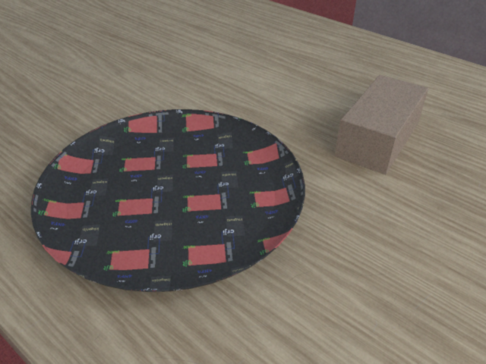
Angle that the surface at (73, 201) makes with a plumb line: 90°
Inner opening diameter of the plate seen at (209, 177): 10.5 inches
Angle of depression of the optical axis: 41°
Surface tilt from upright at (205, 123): 67°
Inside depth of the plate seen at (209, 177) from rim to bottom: 0.6 inches
